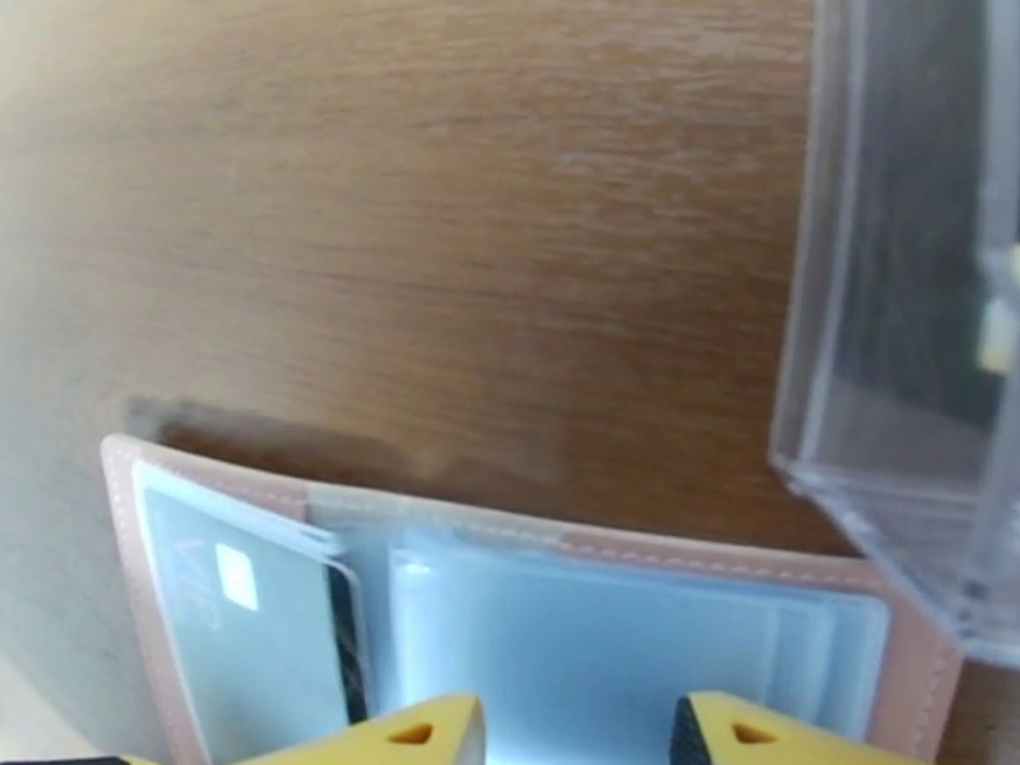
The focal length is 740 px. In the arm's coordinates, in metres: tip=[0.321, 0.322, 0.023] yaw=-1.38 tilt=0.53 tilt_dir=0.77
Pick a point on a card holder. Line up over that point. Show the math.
Card holder: pixel (577, 629)
Where the gripper would land: (638, 680)
Gap right in the picture ≈ -0.009 m
Gap up in the picture ≈ 0.007 m
Picture right, in the arm's axes = (cos(yaw), sin(yaw)) = (cos(-1.38), sin(-1.38)) = (0.190, -0.982)
Picture up, in the arm's axes = (-sin(yaw), cos(yaw)) = (0.982, 0.190)
Move = gap right × picture right + gap up × picture up = -0.009 × (0.190, -0.982) + 0.007 × (0.982, 0.190) = (0.005, 0.010) m
Target = tip + move = (0.321, 0.322) + (0.005, 0.010) = (0.326, 0.332) m
Distance to move = √(0.005² + 0.010²) = 0.011 m
Lined up already (within 0.02 m)? 0.011 < 0.02, so yes
